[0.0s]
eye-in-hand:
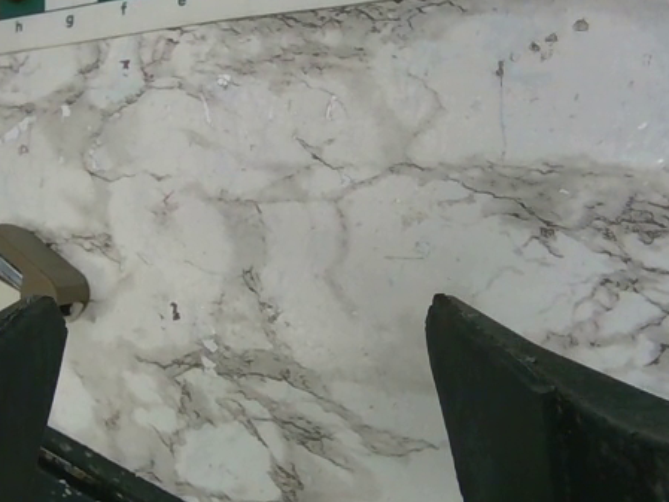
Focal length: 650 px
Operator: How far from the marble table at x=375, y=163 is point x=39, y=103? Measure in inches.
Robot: About 8.0 inches
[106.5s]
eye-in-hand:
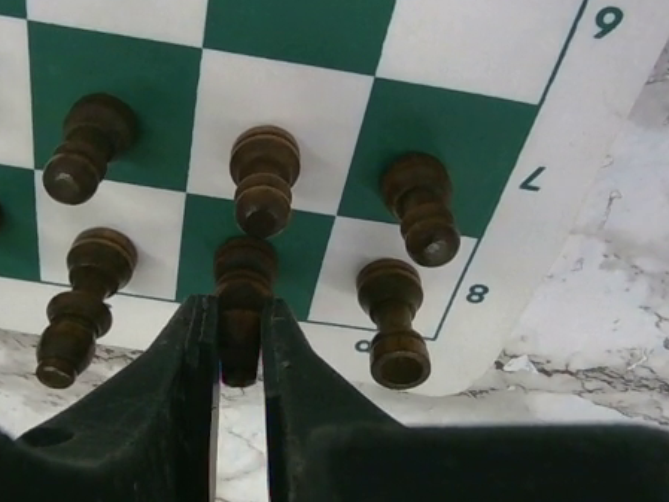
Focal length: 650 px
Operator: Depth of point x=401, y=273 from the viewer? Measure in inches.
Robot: About 6.5 inches
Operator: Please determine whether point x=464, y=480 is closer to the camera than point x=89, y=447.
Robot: Yes
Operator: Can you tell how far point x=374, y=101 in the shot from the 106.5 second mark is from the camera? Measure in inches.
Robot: About 5.6 inches
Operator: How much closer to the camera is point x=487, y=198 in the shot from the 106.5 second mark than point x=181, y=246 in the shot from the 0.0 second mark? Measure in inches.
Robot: 6.8 inches
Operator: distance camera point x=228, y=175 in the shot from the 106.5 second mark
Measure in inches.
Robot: About 6.0 inches
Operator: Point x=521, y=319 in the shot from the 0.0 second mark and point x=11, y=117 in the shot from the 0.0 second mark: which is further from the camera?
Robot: Point x=11, y=117 in the shot from the 0.0 second mark
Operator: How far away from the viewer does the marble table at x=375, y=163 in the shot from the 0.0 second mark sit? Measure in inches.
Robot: About 11.9 inches
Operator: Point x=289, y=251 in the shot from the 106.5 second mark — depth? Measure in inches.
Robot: About 6.6 inches
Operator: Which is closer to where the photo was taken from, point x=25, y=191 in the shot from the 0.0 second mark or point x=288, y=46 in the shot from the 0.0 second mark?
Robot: Point x=288, y=46 in the shot from the 0.0 second mark
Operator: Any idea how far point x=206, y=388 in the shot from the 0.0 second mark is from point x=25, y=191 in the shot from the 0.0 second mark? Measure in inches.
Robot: About 6.3 inches
